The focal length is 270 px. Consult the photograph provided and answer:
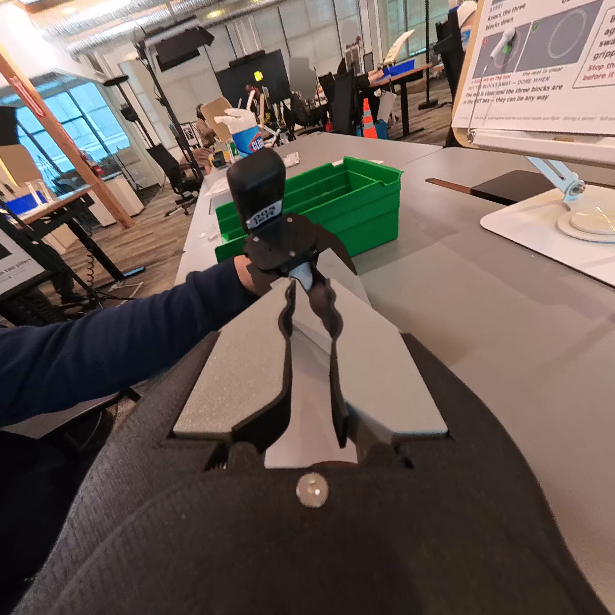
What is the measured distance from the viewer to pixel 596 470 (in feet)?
0.53

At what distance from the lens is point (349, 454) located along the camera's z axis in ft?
0.69

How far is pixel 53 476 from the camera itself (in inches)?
13.95

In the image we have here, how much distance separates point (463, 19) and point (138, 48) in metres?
2.54

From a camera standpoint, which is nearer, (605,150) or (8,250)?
(605,150)

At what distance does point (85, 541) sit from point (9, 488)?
0.43 meters

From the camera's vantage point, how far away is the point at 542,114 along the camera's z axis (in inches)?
9.66

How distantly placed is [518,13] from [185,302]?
47.1 cm

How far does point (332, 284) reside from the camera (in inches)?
4.95

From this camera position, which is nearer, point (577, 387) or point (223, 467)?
point (223, 467)

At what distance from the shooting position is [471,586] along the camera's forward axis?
39 mm

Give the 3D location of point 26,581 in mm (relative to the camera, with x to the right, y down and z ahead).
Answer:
(-275, 268, 268)

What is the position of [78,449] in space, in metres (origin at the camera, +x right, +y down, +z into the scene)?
(-0.433, 0.267, 0.515)

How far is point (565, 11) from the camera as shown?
0.22 metres

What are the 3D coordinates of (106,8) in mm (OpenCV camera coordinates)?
(-2929, -4377, 3919)

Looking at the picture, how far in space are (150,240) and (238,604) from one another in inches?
171.01

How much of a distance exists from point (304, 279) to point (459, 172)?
50.1 centimetres

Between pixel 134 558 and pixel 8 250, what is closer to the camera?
pixel 134 558

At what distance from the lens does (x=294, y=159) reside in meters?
1.16

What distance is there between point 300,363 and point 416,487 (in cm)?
25.0

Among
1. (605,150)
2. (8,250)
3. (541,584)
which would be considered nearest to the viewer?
(541,584)

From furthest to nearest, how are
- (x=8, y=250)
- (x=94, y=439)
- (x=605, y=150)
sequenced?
(x=94, y=439), (x=8, y=250), (x=605, y=150)

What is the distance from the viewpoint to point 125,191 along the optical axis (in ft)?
15.97
